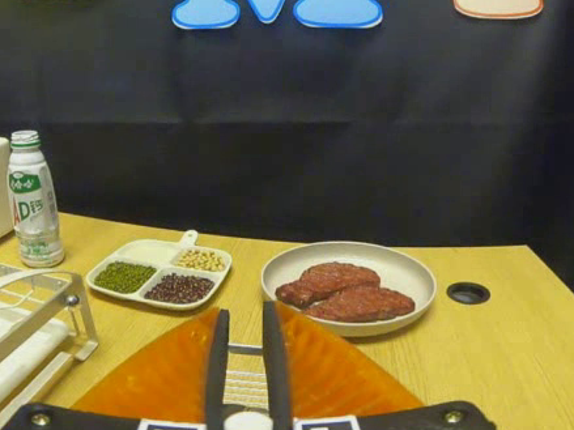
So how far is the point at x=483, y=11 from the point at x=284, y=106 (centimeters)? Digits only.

38.4

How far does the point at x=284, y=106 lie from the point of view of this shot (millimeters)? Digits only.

665

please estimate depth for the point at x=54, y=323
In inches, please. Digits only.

13.6

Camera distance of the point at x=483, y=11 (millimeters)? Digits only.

572

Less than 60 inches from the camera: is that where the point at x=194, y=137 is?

yes

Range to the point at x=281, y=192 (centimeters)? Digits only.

72.0

